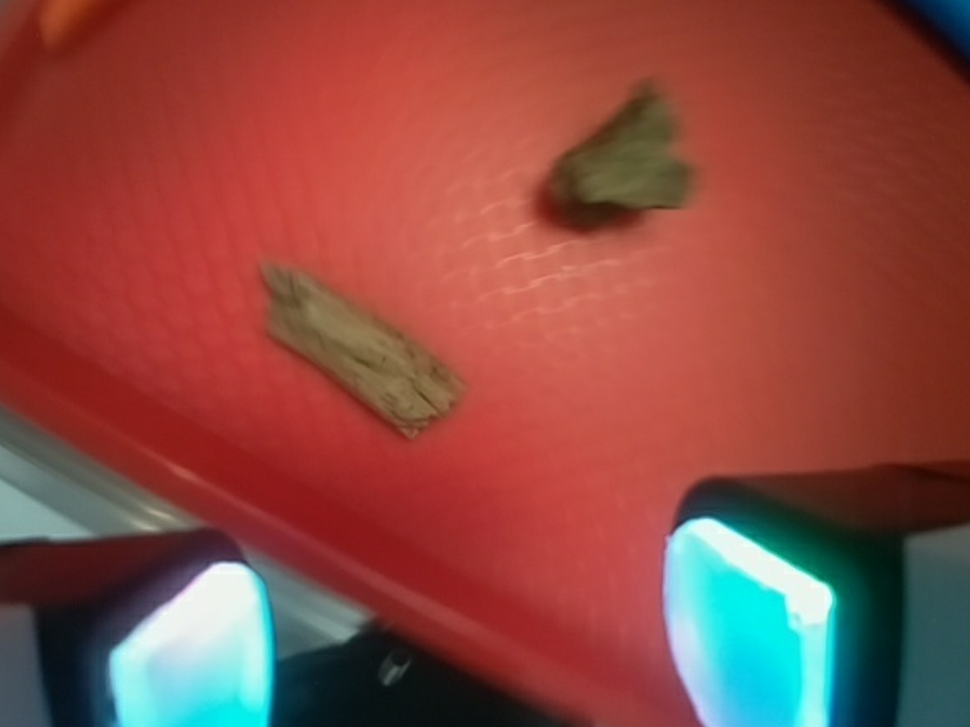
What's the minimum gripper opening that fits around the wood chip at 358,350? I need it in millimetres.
24 mm.
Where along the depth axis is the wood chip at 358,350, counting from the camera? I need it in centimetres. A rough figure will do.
18 cm.
